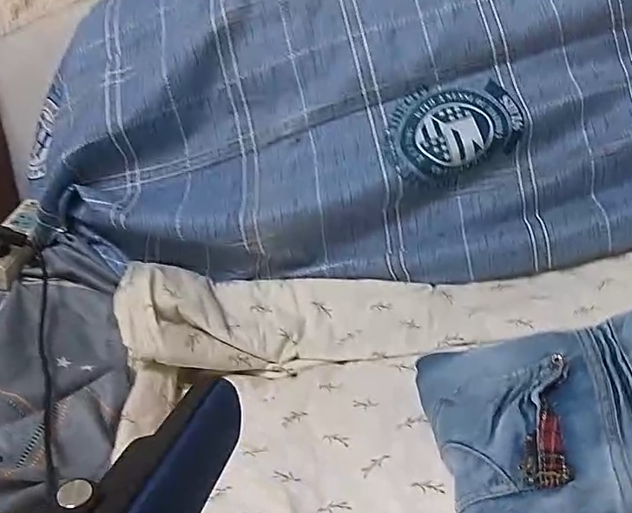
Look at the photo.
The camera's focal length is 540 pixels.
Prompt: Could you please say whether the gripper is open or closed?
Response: I can't tell for sure, because only one dark blue and black part that may belong to the gripper is in view.

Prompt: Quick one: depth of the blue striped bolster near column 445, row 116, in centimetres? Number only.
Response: 56.6

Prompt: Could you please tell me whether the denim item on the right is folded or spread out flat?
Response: The denim item appears to be folded.

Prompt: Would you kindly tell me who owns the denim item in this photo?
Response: Sorry, the photo can't show that.

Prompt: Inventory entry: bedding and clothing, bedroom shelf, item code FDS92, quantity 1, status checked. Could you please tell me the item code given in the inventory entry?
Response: FDS92

